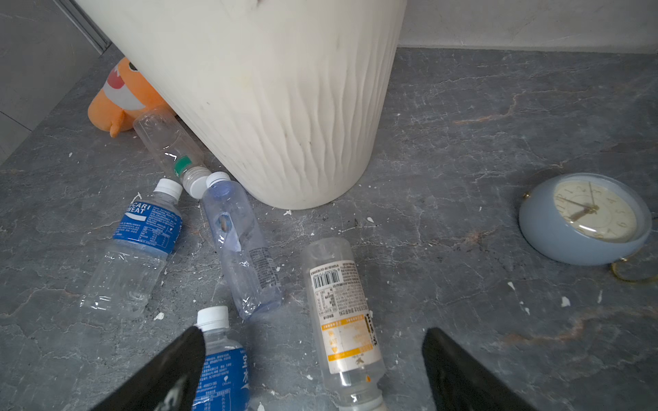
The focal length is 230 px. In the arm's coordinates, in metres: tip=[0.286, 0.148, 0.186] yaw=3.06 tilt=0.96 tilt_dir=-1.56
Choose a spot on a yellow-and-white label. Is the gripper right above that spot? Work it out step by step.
Yellow-and-white label: at (342, 309)
Going straight down, the gripper lands at: (330, 336)
Offset right in the image: about 0.011 m
Offset up in the image: about 0.020 m
Image right, in the arm's axes = (cos(yaw), sin(yaw)) = (cos(3.06), sin(3.06)) = (-0.997, 0.082)
Image up, in the arm's axes = (-sin(yaw), cos(yaw)) = (-0.082, -0.997)
Move = offset right * image right + offset up * image up = 0.011 * (-0.997, 0.082) + 0.020 * (-0.082, -0.997) = (-0.013, -0.019) m
Goal = tip + move = (0.286, 0.148) + (-0.013, -0.019) = (0.273, 0.129) m
Distance to move = sqrt((-0.013)^2 + (-0.019)^2) = 0.023 m
Lined up (within 0.02 m)? 0.023 >= 0.02, so no
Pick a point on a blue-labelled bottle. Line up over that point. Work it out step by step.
Blue-labelled bottle: at (222, 359)
Going straight down, the gripper lands at: (330, 336)
Offset right in the image: about -0.098 m
Offset up in the image: about -0.016 m
Image right, in the arm's axes = (cos(yaw), sin(yaw)) = (cos(3.06), sin(3.06)) = (-0.997, 0.082)
Image up, in the arm's axes = (-sin(yaw), cos(yaw)) = (-0.082, -0.997)
Move = offset right * image right + offset up * image up = -0.098 * (-0.997, 0.082) + (-0.016) * (-0.082, -0.997) = (0.099, 0.008) m
Goal = tip + move = (0.286, 0.148) + (0.099, 0.008) = (0.385, 0.156) m
Distance to move = sqrt(0.099^2 + 0.008^2) = 0.099 m
Lined up already (within 0.02 m)? 0.099 >= 0.02, so no
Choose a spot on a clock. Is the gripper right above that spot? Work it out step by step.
Clock: at (587, 216)
Going straight down, the gripper lands at: (330, 336)
Offset right in the image: about 0.248 m
Offset up in the image: about 0.093 m
Image right, in the arm's axes = (cos(yaw), sin(yaw)) = (cos(3.06), sin(3.06)) = (-0.997, 0.082)
Image up, in the arm's axes = (-sin(yaw), cos(yaw)) = (-0.082, -0.997)
Move = offset right * image right + offset up * image up = 0.248 * (-0.997, 0.082) + 0.093 * (-0.082, -0.997) = (-0.255, -0.072) m
Goal = tip + move = (0.286, 0.148) + (-0.255, -0.072) = (0.031, 0.076) m
Distance to move = sqrt((-0.255)^2 + (-0.072)^2) = 0.265 m
Lined up (within 0.02 m)? 0.265 >= 0.02, so no
